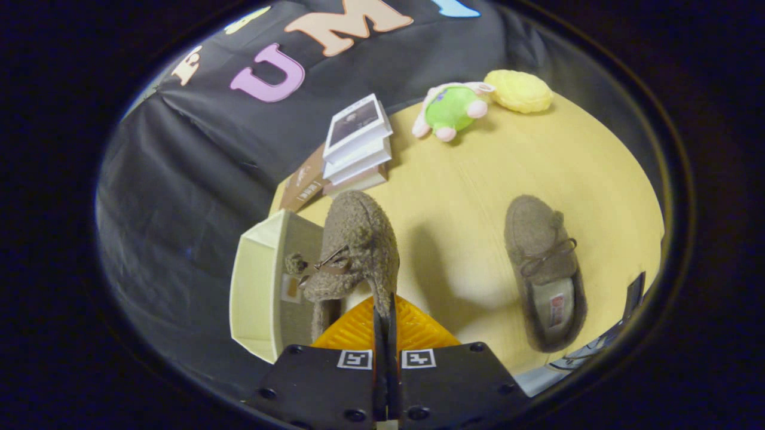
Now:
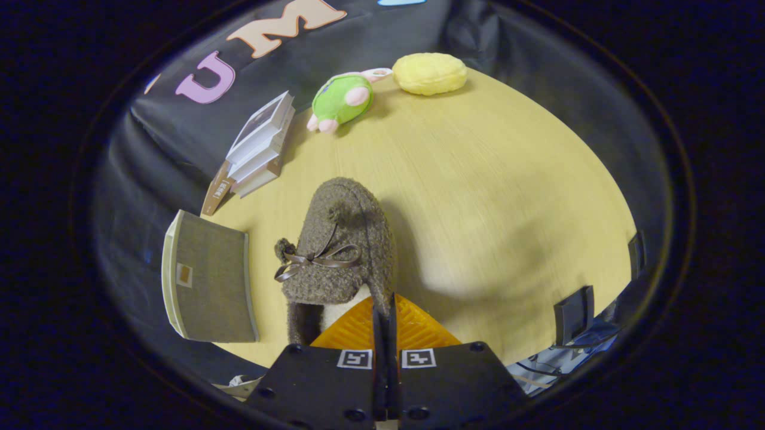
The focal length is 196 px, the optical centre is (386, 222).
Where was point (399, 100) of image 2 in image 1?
[497, 114]
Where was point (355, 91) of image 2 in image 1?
[477, 104]
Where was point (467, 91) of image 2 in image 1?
[552, 112]
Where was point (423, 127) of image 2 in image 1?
[533, 145]
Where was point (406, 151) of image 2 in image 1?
[526, 167]
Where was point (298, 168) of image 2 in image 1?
[413, 173]
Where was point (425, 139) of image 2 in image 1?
[538, 156]
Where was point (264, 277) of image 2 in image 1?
hidden
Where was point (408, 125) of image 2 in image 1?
[519, 141]
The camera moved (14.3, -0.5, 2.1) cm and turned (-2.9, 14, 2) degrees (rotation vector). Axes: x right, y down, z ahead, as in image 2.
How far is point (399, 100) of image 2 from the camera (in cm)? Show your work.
Same point in image 1: (497, 114)
Lens distortion: too large to triangulate
Depth by eye ≈ 36.3 cm
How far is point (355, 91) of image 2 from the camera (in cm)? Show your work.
Same point in image 1: (477, 104)
Lens distortion: too large to triangulate
Depth by eye ≈ 27.8 cm
